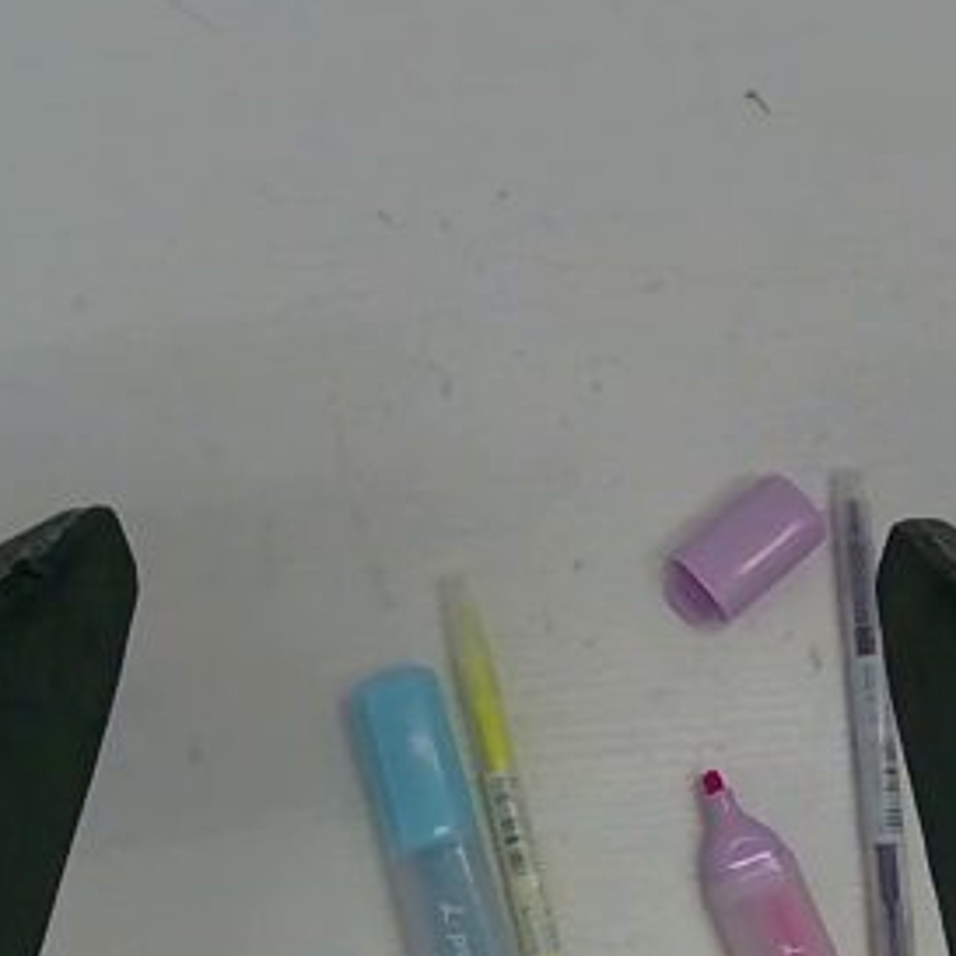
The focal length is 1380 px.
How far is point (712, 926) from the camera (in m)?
0.348
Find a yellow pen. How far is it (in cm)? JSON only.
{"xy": [523, 905], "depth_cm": 34.3}
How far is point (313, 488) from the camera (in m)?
0.385
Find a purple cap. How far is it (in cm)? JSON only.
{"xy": [744, 548], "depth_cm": 36.9}
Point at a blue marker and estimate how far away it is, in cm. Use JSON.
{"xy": [439, 912], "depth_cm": 33.6}
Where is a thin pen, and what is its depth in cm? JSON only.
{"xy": [866, 747], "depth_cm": 36.5}
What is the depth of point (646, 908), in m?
0.348
